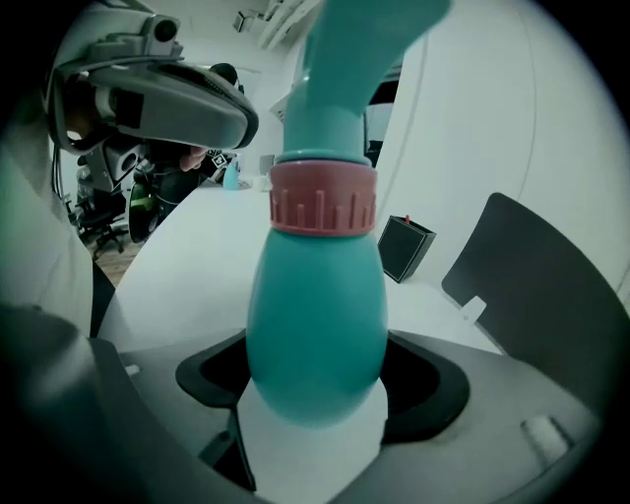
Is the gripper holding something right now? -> Yes, it has an object held between its jaws.
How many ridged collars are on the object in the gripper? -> There is one ridged collar.
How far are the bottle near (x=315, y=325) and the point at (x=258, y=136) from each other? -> 264.5 cm.
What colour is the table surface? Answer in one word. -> White
